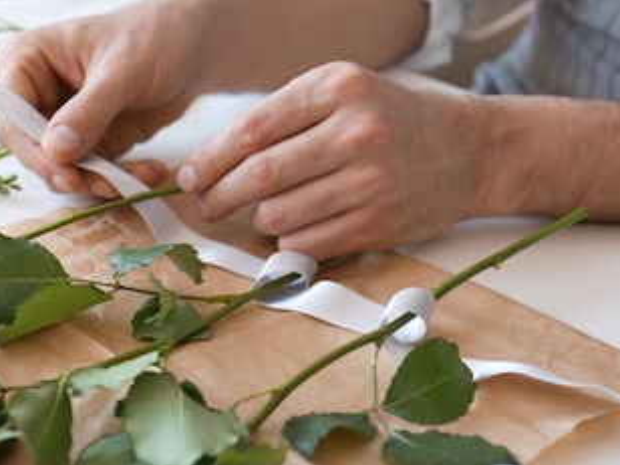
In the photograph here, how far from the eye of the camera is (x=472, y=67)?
1624 mm

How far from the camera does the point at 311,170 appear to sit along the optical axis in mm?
976

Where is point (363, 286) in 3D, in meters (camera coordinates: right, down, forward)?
(0.03, 0.03, 0.96)

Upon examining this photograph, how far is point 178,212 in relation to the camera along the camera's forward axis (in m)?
1.02

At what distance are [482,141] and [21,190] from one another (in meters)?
0.31

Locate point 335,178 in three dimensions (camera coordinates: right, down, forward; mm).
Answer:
(16, -34, 975)

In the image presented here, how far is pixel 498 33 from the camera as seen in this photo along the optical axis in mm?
1561

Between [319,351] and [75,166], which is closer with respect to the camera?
[319,351]

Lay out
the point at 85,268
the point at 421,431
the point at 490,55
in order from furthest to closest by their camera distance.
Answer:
the point at 490,55 → the point at 85,268 → the point at 421,431

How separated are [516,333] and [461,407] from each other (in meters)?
0.15

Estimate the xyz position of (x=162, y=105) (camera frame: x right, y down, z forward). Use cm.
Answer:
(-11, -9, 113)

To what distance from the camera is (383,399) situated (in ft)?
2.61

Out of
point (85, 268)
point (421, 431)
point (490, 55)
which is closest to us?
point (421, 431)

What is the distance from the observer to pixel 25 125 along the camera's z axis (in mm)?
1018

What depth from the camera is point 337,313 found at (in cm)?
88

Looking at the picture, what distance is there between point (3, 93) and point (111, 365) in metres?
0.32

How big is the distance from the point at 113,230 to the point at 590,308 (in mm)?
302

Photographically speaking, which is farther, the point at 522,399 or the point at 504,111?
the point at 504,111

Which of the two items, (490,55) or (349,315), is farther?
(490,55)

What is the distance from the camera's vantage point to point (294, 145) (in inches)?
38.4

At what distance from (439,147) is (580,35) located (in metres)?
0.48

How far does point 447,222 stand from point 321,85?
122 mm

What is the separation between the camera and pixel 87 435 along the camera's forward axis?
0.75 meters
